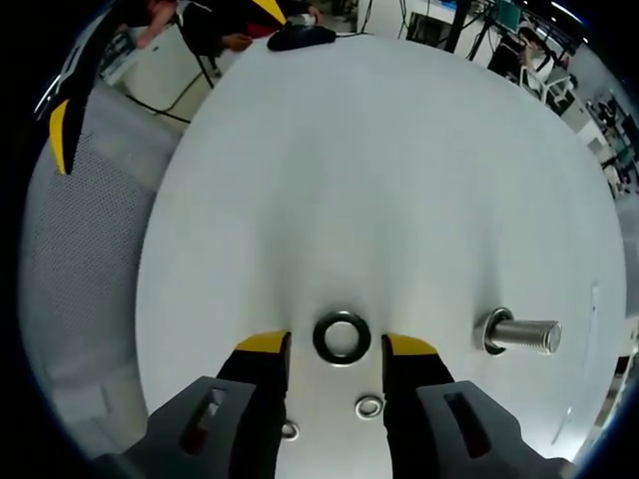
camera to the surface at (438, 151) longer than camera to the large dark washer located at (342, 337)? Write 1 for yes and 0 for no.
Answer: 1
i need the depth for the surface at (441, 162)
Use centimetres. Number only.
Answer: 15.2
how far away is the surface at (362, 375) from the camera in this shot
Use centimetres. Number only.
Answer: 11.3
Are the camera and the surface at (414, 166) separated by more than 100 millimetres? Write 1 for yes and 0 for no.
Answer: 1
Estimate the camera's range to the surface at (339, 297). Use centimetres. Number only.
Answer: 12.6
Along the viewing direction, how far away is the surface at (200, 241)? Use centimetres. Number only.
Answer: 13.9
